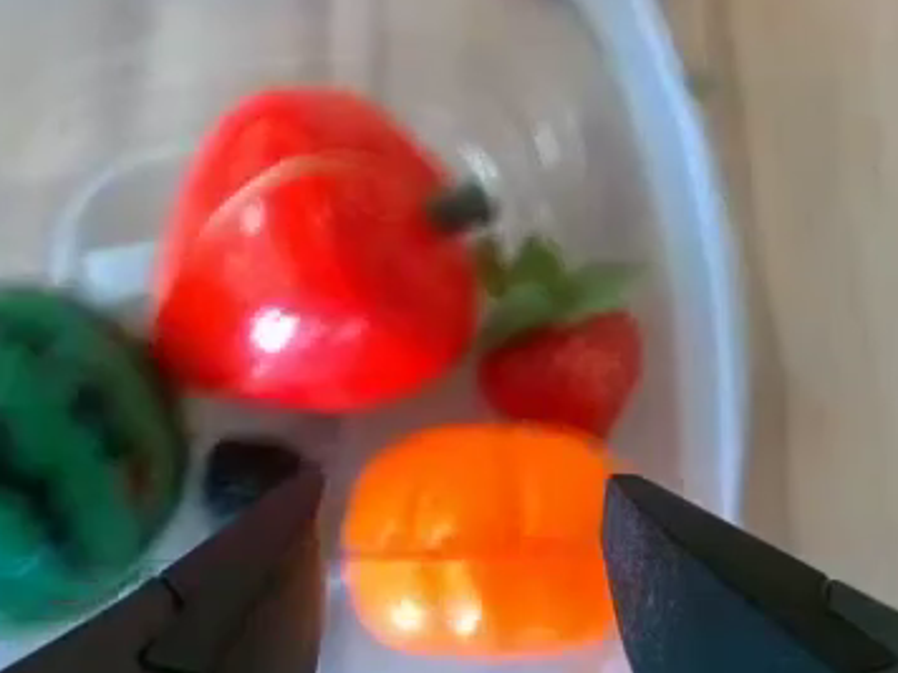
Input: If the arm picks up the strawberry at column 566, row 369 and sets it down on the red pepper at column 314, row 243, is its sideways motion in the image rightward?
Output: No.
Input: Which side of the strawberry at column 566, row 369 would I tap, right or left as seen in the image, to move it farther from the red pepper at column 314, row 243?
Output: Left.
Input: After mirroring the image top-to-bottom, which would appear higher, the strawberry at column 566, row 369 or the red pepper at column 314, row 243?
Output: The strawberry.
